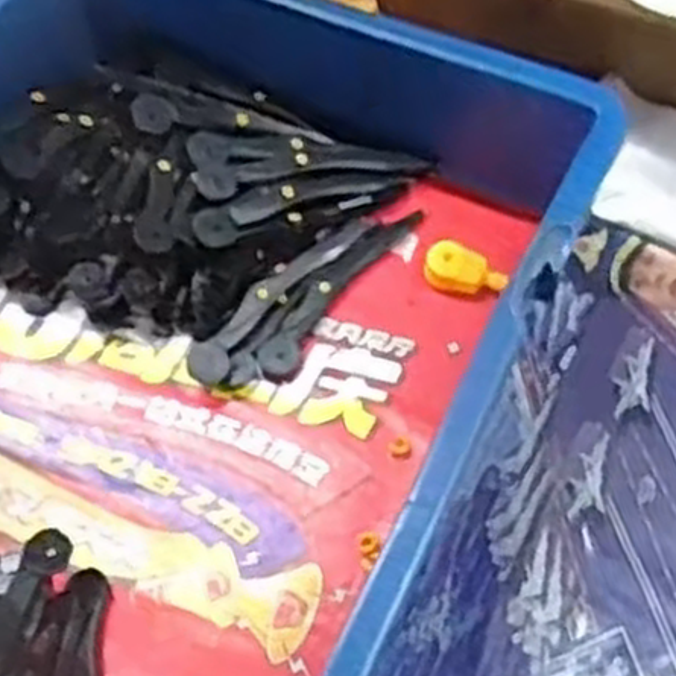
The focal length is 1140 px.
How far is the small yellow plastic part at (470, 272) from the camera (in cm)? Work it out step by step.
Edge pixels: (423, 255), (502, 292)
Real size ~ 4.1 cm
Size in the image = sqrt((502 - 423)**2 + (292 - 255)**2) = 87 px
Distance from the camera = focal length * real size / size in the image = 1140 * 4.1 / 87 = 53.7 cm
